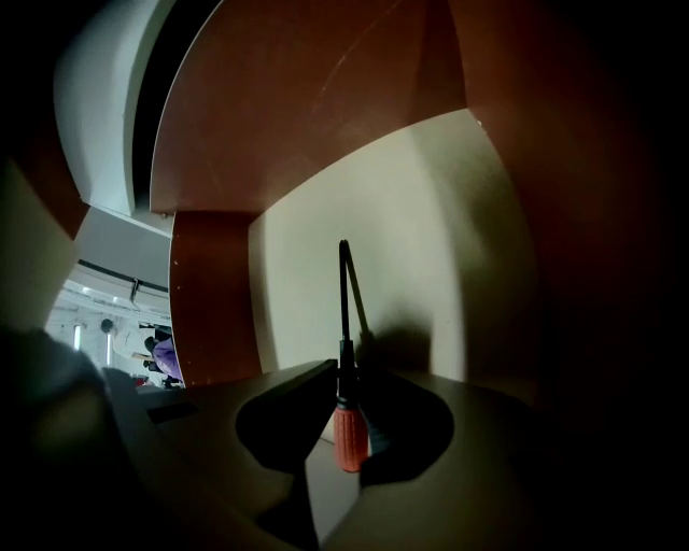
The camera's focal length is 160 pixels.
Depth of point (x=345, y=170) from the viewer? In cm, please. Just the number.
=> 11.5
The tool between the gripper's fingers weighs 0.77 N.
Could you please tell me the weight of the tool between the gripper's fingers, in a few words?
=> It weighs 0.77 N
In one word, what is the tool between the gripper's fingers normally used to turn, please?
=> Screws
What depth does the camera see the screwdriver located at (x=348, y=431) at? In cm, please. Just the number.
=> 9.1
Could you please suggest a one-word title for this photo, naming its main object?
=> Screwdriver
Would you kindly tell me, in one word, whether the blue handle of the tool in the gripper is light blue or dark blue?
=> Red
